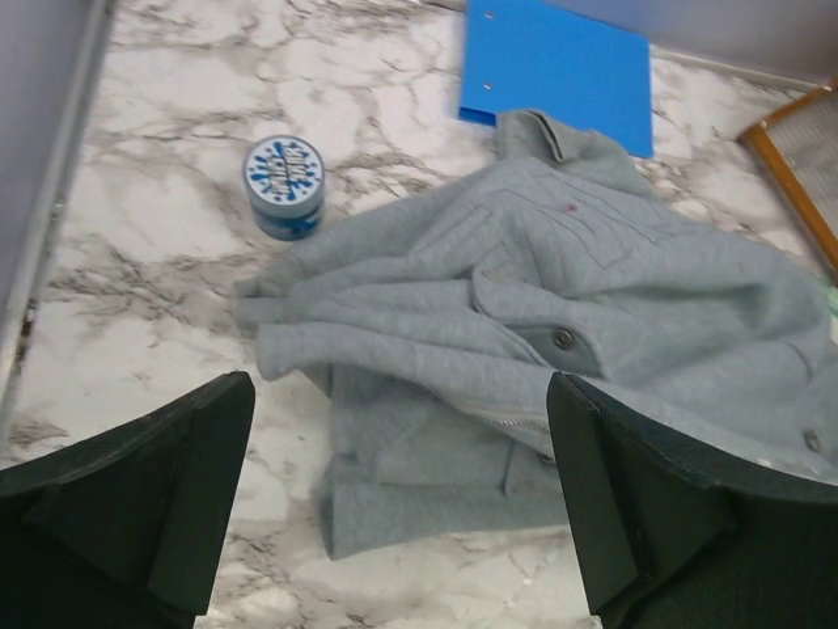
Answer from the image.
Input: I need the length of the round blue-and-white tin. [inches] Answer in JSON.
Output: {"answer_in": 3.4}
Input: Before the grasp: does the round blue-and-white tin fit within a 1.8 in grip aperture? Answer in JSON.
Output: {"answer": false}
